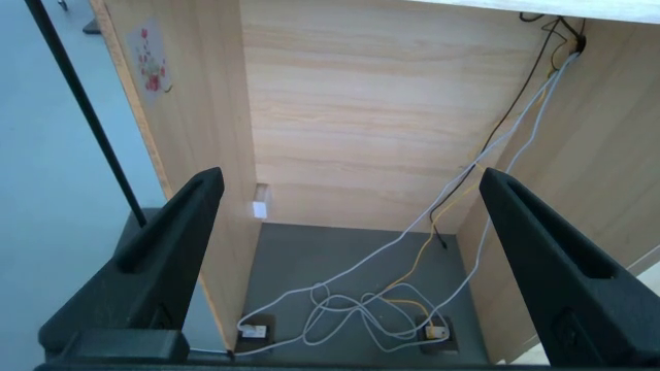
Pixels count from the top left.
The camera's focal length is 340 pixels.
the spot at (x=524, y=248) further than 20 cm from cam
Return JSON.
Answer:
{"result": false}
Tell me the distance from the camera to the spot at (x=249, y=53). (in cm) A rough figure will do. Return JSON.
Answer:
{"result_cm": 78}
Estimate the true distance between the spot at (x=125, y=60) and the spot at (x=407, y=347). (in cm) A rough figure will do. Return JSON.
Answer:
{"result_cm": 100}
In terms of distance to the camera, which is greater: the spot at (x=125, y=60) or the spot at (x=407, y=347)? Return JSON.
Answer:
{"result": "spot at (x=407, y=347)"}
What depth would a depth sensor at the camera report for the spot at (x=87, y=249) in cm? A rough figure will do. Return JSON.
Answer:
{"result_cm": 112}
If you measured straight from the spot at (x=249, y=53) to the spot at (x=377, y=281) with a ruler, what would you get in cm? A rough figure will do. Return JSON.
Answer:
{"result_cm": 77}
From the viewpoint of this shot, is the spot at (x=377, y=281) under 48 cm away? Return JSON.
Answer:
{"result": false}
